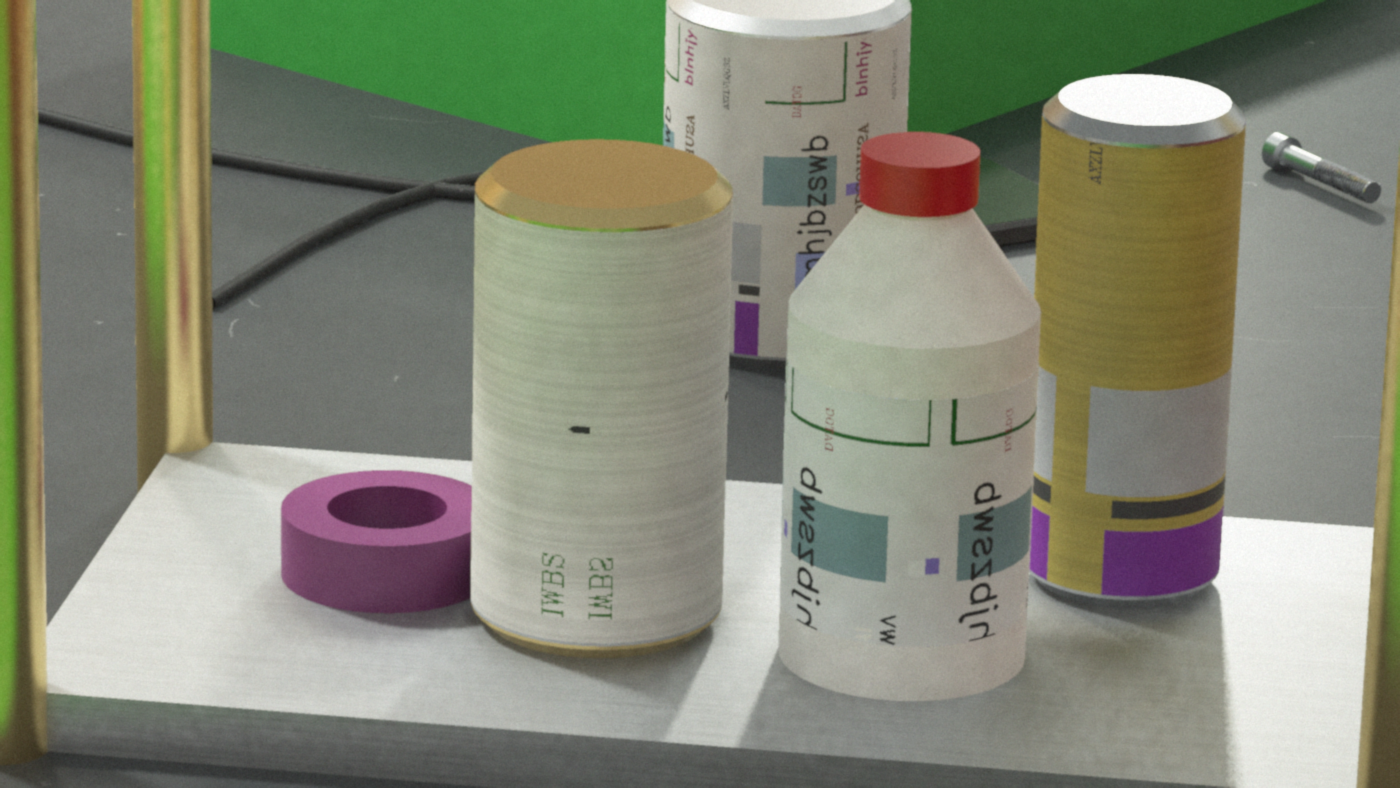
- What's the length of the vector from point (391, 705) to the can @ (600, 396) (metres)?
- Approx. 0.09 metres
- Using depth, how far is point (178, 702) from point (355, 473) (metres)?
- Approx. 0.12 metres
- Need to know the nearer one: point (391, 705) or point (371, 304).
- Point (391, 705)
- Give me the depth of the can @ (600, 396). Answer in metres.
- Approx. 1.45 metres
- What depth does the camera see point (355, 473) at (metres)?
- Approx. 1.55 metres
